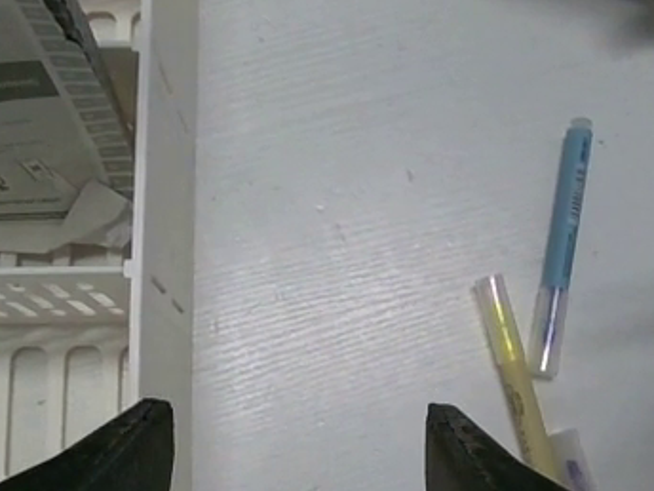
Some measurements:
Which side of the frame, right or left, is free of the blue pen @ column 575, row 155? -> Left
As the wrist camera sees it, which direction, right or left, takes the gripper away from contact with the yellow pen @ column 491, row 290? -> Left
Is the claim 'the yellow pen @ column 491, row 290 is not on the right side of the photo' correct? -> No
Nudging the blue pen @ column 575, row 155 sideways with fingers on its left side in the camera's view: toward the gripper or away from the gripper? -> Away from the gripper
